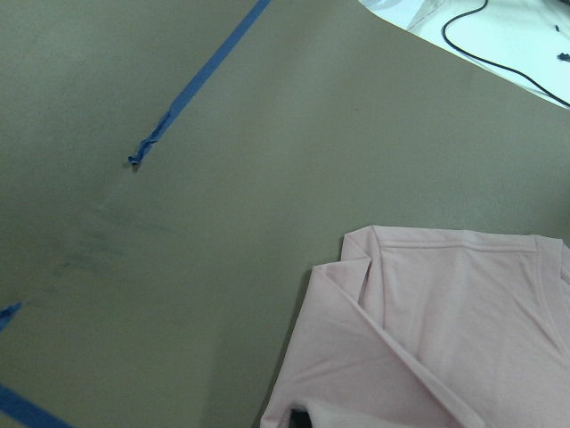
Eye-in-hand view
| the surface at (277, 64) depth from viewpoint | 35 cm |
| depth at the surface at (319, 364) | 25 cm |
| the surface at (563, 87) camera distance | 57 cm |
